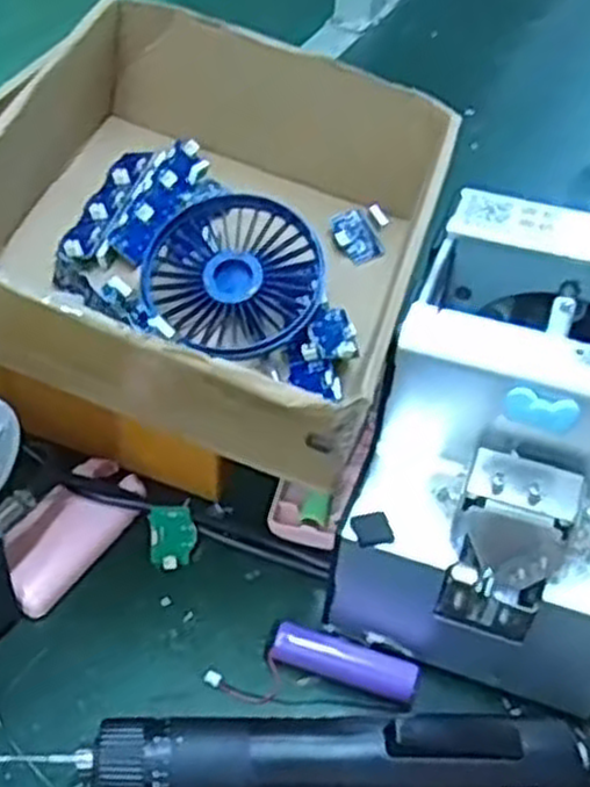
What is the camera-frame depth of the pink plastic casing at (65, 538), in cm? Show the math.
Edge pixels: (136, 475), (17, 602)
Actual size across the view ≈ 9.1 cm
Apparent size = √((136 − 17)² + (602 − 475)²) = 174 px
Focal length ≈ 910 px
Depth = focal length × actual size ÷ apparent size = 910 × 9.1 ÷ 174 = 47.6 cm
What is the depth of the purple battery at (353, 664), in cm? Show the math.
Edge pixels: (272, 639), (416, 688)
Actual size across the view ≈ 7.1 cm
Apparent size = √((416 − 272)² + (688 − 639)²) = 152 px
Depth = focal length × actual size ÷ apparent size = 910 × 7.1 ÷ 152 = 42.5 cm
